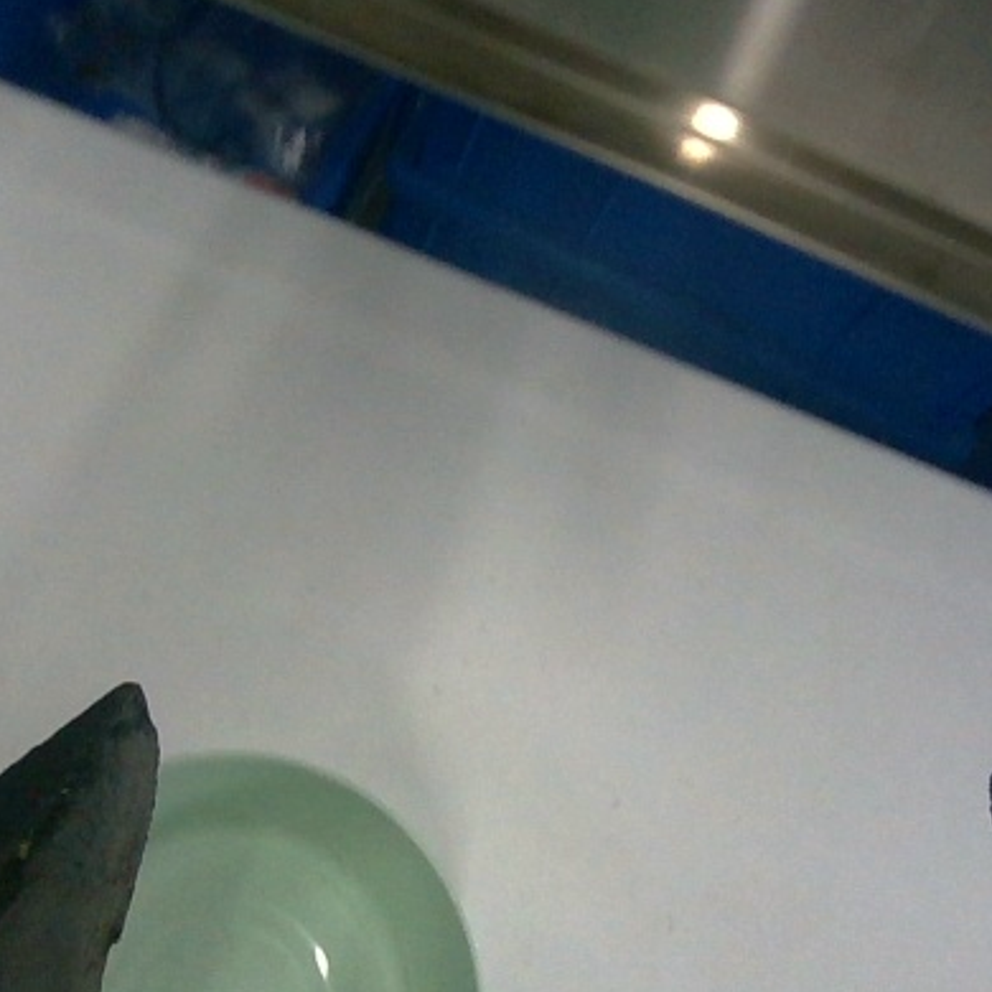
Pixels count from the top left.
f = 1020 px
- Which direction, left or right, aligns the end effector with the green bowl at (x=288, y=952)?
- Left.
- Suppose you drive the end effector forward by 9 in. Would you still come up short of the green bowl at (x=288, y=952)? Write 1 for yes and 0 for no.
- 0
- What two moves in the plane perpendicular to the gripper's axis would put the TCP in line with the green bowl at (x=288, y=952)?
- 2.5 in left, 6.7 in down.
